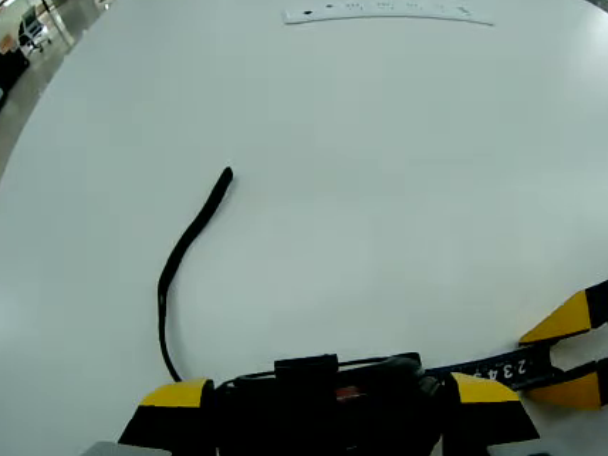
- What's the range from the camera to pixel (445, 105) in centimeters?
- 22.1 centimetres
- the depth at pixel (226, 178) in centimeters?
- 20.2 centimetres
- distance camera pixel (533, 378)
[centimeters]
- 11.5 centimetres
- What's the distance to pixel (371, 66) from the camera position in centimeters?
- 25.0 centimetres
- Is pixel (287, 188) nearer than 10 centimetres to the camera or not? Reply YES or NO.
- NO
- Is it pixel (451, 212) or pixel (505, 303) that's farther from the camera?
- pixel (451, 212)
